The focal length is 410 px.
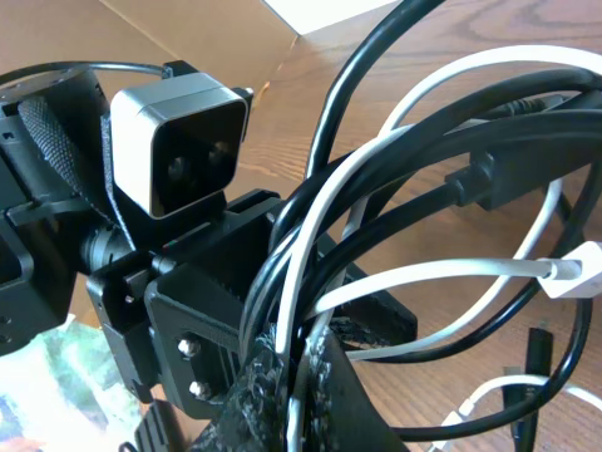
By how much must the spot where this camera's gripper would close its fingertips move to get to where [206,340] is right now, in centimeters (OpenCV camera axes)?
(-3.0, 0.7, 5.1)

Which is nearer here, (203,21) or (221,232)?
(221,232)

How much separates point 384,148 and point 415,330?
0.297 feet

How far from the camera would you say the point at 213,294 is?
14.4 cm

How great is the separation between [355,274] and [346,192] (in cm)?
7.7

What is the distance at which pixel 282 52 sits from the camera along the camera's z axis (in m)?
0.938

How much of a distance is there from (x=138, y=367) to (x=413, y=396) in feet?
0.793

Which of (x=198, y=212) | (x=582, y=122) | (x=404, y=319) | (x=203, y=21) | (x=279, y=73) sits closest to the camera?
(x=582, y=122)

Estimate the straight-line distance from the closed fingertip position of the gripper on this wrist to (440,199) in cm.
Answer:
5.5

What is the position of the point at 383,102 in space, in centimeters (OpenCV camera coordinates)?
(11.1, -16.7, 55.4)

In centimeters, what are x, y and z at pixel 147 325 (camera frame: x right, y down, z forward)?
(-6.0, 3.9, 15.7)

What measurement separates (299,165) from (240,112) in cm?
49.6

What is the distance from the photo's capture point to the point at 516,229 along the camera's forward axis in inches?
12.97

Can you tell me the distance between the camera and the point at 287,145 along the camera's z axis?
0.709 m

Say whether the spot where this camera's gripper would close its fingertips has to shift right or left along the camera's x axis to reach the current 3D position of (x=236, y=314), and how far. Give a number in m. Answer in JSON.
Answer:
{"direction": "left", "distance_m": 0.018}

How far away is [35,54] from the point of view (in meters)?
0.707

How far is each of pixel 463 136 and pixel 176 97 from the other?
92 millimetres

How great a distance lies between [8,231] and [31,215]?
0.013 m

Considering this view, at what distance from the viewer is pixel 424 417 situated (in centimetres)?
31.1

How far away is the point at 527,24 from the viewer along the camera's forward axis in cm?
42.6

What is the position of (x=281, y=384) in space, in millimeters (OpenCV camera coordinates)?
(-3, 27, 68)

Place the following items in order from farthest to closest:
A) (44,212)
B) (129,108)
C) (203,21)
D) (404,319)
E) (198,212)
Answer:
(203,21) → (44,212) → (198,212) → (404,319) → (129,108)

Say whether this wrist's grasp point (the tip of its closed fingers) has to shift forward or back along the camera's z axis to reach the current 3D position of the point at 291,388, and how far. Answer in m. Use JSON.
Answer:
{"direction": "back", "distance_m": 0.026}

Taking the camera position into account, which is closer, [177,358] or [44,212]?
[177,358]

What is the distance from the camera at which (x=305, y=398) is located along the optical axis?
0.215 ft

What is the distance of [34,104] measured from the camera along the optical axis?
0.568 ft

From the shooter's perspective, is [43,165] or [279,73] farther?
[279,73]
